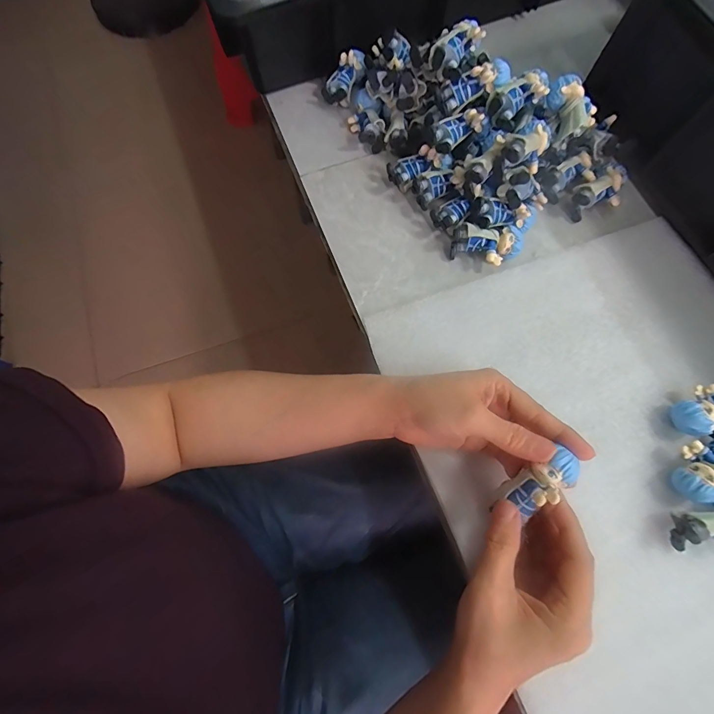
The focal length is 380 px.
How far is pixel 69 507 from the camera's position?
0.189 meters

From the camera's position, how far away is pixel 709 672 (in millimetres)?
260

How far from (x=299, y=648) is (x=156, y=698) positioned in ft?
0.810

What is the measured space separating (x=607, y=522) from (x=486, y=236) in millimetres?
247

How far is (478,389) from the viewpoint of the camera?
0.256 metres

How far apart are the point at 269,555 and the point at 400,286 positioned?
334 mm

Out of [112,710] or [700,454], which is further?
[700,454]

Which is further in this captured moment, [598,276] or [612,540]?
[598,276]

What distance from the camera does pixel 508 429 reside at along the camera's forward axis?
240 millimetres

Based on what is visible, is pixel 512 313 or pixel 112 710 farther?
pixel 512 313

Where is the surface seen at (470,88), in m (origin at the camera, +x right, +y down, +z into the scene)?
(0.098, -0.232, 0.328)

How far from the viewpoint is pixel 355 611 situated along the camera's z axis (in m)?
0.432

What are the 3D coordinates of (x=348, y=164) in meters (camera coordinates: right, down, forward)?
(-0.008, -0.197, 0.387)

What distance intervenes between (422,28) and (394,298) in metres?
0.309

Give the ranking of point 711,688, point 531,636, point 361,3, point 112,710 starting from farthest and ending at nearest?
point 361,3
point 711,688
point 531,636
point 112,710

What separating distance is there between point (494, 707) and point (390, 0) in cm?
57.2

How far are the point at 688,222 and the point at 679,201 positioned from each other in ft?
0.070

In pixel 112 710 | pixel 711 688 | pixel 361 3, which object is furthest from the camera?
pixel 361 3

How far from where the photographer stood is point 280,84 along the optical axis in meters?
0.411

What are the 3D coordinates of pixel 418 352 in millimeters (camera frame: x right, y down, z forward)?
(52, -4, 320)

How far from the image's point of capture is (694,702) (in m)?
0.255

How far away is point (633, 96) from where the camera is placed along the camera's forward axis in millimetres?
348

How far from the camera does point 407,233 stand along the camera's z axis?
36.5 cm
